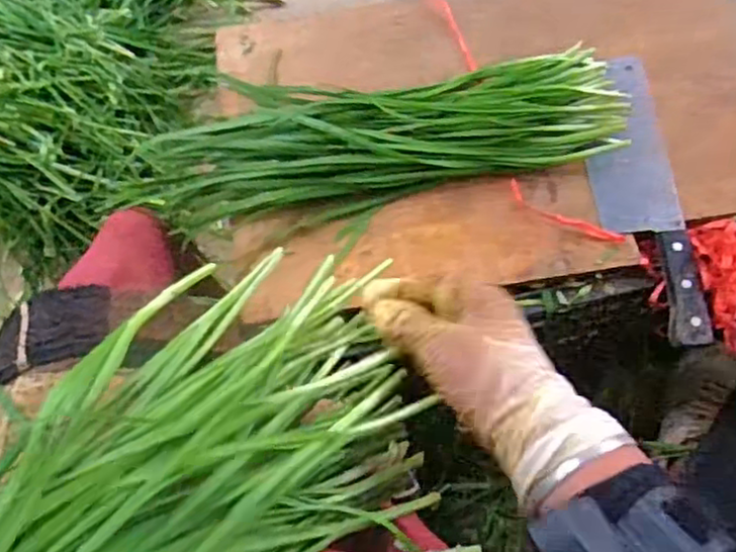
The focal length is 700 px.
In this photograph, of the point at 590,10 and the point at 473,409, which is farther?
the point at 590,10

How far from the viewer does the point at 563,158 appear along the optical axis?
1.984ft

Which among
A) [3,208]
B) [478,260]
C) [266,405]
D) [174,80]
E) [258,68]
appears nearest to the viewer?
[266,405]

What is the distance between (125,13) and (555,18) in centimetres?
57.4

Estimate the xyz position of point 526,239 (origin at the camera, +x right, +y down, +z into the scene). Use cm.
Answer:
(13.0, -3.0, 57.2)

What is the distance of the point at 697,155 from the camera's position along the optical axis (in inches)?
23.81

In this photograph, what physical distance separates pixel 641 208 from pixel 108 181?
62.1 centimetres

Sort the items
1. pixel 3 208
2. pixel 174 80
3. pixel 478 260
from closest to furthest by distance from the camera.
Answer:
pixel 478 260 → pixel 3 208 → pixel 174 80

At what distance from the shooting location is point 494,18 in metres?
0.691

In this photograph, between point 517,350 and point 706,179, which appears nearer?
point 517,350

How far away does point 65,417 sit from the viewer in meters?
0.327

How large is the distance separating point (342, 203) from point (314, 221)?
0.093 ft

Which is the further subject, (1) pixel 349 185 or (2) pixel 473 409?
(1) pixel 349 185

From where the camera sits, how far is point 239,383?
1.206ft

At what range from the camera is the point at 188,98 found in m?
0.965

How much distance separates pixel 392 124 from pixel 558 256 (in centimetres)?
17.8

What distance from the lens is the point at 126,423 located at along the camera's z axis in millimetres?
345

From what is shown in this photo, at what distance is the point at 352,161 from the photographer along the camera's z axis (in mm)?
599

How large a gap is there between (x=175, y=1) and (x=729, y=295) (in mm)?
836

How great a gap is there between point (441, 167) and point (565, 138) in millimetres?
110

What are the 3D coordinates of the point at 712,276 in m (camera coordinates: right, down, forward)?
(0.280, 0.000, 0.565)

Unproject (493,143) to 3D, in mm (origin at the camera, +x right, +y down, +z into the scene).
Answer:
(107, -113, 593)

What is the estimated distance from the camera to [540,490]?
1.082ft
